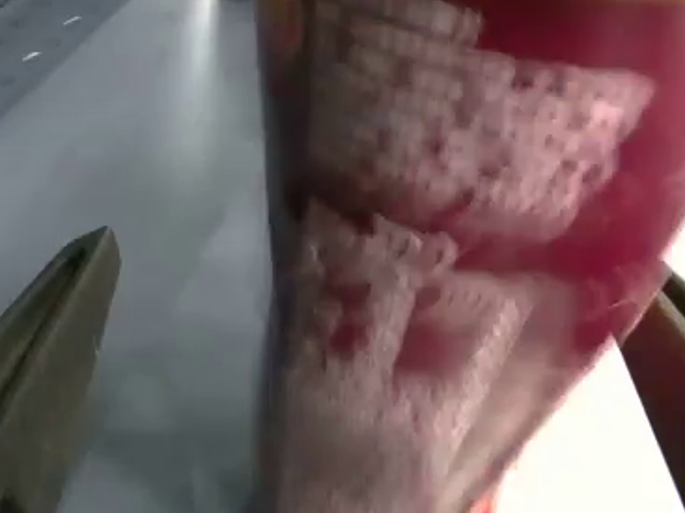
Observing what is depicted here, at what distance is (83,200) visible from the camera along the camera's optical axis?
32.1 cm

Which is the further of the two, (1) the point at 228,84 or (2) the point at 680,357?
(1) the point at 228,84

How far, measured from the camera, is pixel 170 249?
300mm

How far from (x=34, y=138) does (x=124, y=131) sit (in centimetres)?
5.2

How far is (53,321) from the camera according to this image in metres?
0.096

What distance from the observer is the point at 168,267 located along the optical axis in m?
0.291

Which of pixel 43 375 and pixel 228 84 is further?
pixel 228 84

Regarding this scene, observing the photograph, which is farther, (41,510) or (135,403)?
(135,403)

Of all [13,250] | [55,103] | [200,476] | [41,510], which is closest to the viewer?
[41,510]

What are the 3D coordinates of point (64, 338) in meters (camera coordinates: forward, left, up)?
(0.099, 0.046, -0.014)

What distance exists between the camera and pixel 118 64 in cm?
41.9

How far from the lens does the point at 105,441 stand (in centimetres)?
22.8

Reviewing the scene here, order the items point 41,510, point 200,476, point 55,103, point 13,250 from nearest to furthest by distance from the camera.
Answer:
point 41,510 → point 200,476 → point 13,250 → point 55,103

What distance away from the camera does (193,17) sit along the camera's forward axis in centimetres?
47.2

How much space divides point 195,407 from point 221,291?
0.060 meters

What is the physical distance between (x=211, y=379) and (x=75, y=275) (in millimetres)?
149

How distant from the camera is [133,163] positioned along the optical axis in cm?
34.4

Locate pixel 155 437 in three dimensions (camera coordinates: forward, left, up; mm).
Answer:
(231, 71, -70)

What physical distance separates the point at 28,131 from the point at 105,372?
189 millimetres

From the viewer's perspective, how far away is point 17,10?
1.223ft

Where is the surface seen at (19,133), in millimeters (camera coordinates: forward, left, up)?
(360, 192, 73)

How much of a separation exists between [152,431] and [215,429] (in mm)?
24
